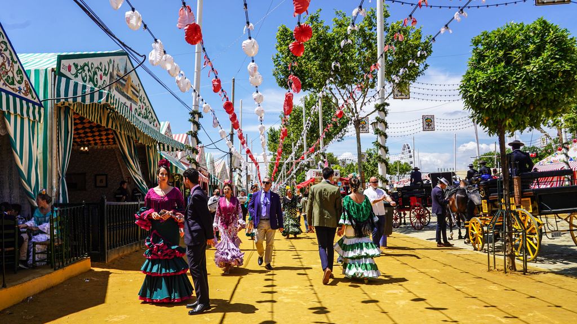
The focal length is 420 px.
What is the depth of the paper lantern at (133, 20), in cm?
675.4
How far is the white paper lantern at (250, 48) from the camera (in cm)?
757.0
